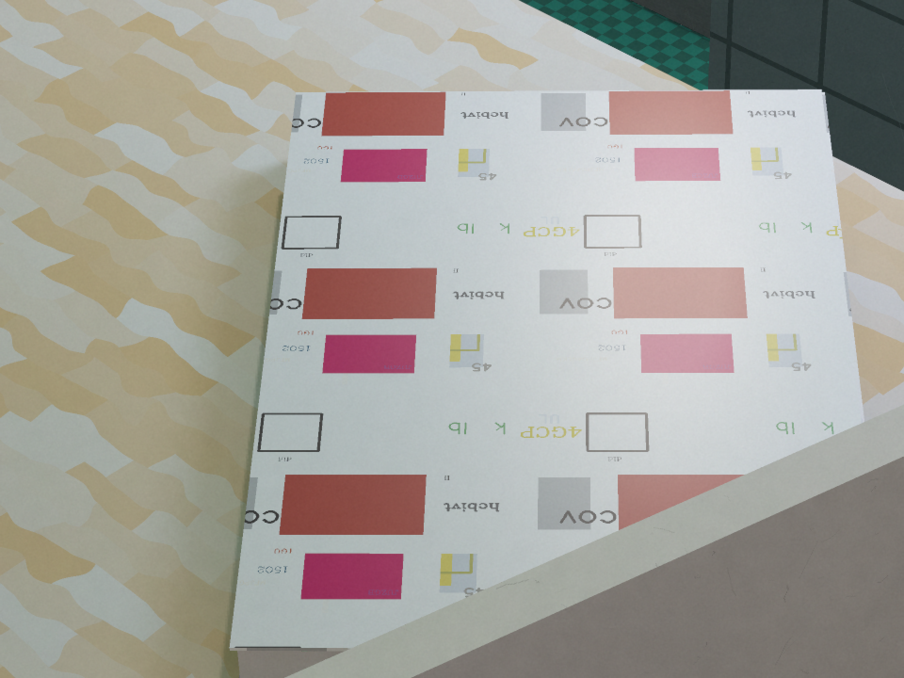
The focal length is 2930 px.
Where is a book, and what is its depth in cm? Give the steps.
Pixel: (526, 339)
Edge pixels: (260, 385), (858, 382)
Size in pixels = sqrt((858 - 260)^2 + (385 - 382)^2) = 598 px
Actual size: about 15.7 cm
Depth = focal length * actual size / size in pixels = 2930 * 15.7 / 598 = 76.9 cm
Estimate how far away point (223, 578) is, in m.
0.747
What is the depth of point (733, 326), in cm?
78.6
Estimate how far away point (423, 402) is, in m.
0.765
